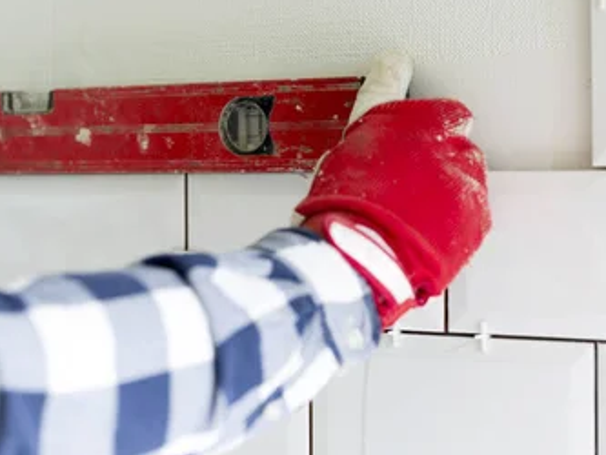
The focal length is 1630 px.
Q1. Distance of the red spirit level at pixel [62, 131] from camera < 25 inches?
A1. No

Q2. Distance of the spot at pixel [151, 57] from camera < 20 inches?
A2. No

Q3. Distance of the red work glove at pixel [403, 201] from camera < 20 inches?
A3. No

